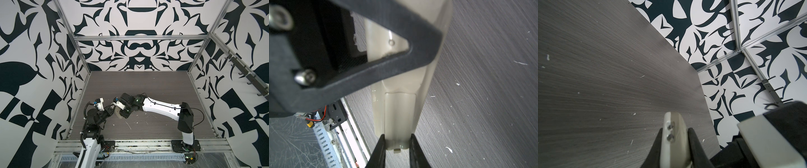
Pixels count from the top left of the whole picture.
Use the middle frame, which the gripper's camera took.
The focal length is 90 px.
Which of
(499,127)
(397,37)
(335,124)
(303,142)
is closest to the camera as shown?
(397,37)

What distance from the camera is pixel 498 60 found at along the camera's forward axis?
0.623 feet

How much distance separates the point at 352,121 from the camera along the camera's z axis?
255 mm

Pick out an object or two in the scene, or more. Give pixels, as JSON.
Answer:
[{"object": "remote control", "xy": [415, 81]}, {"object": "translucent battery cover", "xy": [400, 113]}]

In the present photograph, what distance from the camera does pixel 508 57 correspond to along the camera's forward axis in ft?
0.61

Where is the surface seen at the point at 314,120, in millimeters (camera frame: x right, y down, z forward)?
(-197, 80, 226)

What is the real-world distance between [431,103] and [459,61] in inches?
4.12

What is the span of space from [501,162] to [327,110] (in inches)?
16.16

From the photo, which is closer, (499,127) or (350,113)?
(499,127)

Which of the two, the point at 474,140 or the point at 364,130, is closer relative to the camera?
the point at 474,140

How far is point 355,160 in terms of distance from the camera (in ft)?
0.83

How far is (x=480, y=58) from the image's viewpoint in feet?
0.64

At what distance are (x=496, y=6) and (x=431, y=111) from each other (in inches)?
9.54

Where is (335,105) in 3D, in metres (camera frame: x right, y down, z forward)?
(-0.164, 0.051, 0.252)

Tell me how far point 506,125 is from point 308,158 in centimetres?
50.3

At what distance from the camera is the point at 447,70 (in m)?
0.21

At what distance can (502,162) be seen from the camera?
188 millimetres

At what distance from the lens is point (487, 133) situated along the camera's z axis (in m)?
0.19
